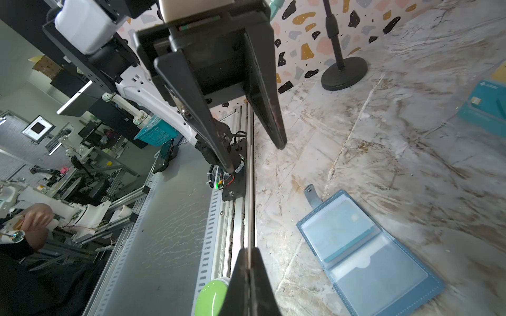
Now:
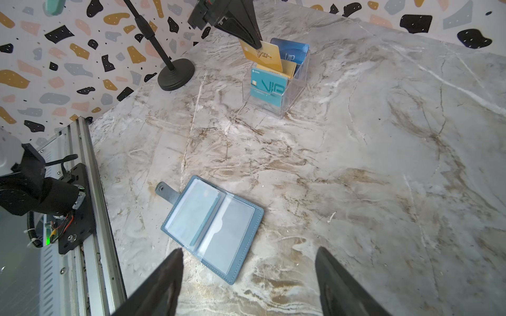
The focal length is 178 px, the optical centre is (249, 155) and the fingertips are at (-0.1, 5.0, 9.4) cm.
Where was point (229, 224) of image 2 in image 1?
[381, 269]
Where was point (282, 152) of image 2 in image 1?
[504, 219]
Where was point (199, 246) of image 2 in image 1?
[334, 267]
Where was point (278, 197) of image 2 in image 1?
[477, 283]
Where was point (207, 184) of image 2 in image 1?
[359, 207]
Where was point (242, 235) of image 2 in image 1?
[396, 295]
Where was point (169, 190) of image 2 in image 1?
[313, 194]
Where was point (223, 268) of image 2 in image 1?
[358, 311]
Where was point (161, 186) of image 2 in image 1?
[309, 188]
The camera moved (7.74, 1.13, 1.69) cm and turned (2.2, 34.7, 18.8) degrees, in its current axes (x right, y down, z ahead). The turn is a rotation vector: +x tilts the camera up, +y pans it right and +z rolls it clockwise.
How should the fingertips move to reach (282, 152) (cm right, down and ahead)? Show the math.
Same point in image 1: (504, 219)
Lens distortion: small
Corrected for the turn = (504, 219) rotated by (-2.2, -34.7, -18.8) degrees = (321, 161)
Shift in x = 321 - 282 = 39 px
Pixels from centre = 321 - 249 = 72 px
Depth = (focal length * move right - pixels from centre * move ahead) / shift = (178 * 7.74 - 72 * 1.69) / 39 = (1377.72 - 121.68) / 39 = 1256.04 / 39 = 32.2 cm
Right of the camera = (x - centre x) * depth / focal length = (282 - 249) * 32.2 / 178 = 6.0 cm
Down from the camera = (y - centre y) * depth / focal length = (152 - 155) * 32.2 / 178 = -0.5 cm
Offset = (right, down, depth) - fingertips = (6.0, -0.5, 32.2) - (-0.1, 5.0, 9.4) = (6.1, -5.5, 22.8) cm
Between the fingers? no
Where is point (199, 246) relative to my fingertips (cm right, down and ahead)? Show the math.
Same point in image 1: (334, 267)
Lens distortion: small
Corrected for the turn = (334, 267) rotated by (-2.2, -34.7, -18.8) degrees = (251, 248)
Shift in x = 251 - 199 = 52 px
Pixels from centre = 251 - 249 = 2 px
Depth = (focal length * move right - pixels from centre * move ahead) / shift = (178 * 7.74 - 2 * 1.69) / 52 = (1377.72 - 3.38) / 52 = 1374.34 / 52 = 26.4 cm
Right of the camera ≈ -7.4 cm
Down from the camera ≈ 12.6 cm
Offset = (right, down, depth) - fingertips = (-7.4, 12.6, 26.4) - (-0.1, 5.0, 9.4) = (-7.3, 7.6, 17.0) cm
Between the fingers? no
